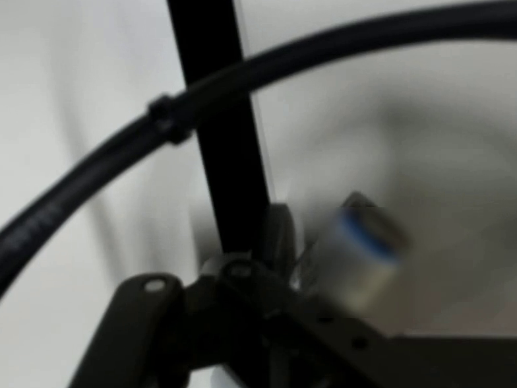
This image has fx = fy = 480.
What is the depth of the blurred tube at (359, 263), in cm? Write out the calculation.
Real size ≈ 3.1 cm
Edges: (319, 233), (388, 285)
Size in pixels = √((388 - 319)² + (285 - 233)²) = 86 px
Depth = focal length · real size / size in pixels = 480 · 3.1 / 86 = 17.3 cm
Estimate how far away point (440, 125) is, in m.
0.154
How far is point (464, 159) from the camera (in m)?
0.158
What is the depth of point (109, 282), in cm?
16.6
